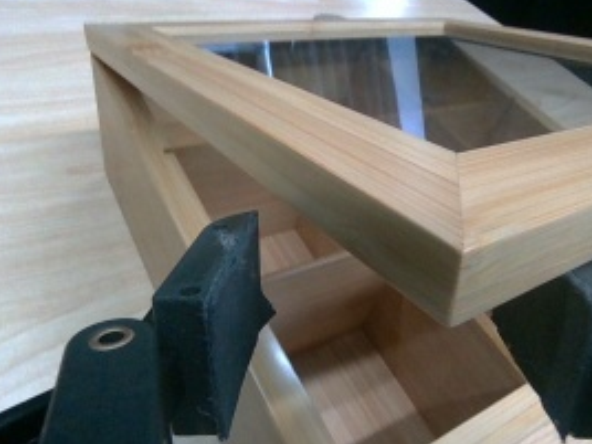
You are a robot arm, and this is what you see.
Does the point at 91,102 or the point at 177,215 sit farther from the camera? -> point at 91,102
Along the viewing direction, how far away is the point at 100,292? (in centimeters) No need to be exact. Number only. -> 23
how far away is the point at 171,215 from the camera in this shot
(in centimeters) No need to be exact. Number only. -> 17
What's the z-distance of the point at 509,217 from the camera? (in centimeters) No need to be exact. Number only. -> 7
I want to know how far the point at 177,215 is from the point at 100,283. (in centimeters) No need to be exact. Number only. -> 9
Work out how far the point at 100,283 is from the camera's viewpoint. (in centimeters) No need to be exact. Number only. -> 23
